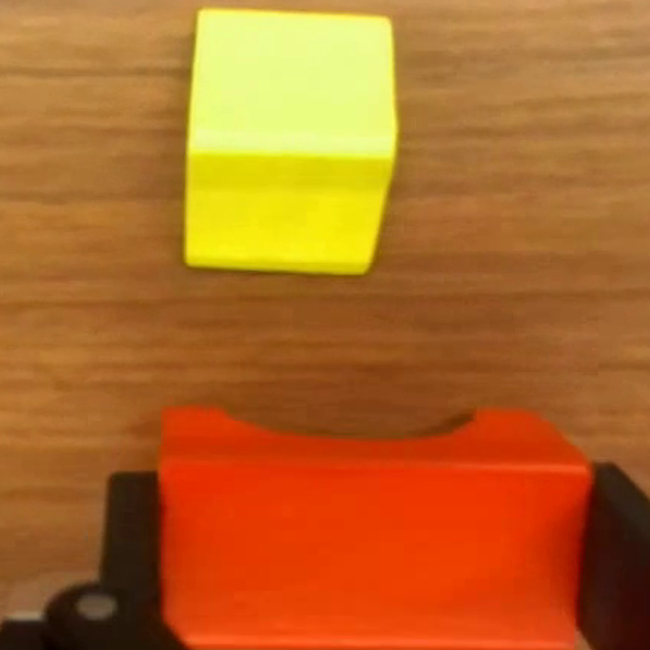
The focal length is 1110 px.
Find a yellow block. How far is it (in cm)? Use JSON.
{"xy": [289, 132], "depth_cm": 15.8}
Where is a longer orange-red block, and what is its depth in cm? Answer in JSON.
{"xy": [343, 542], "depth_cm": 15.7}
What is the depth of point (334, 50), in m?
0.167
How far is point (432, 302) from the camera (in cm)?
18.4
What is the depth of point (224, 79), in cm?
16.3
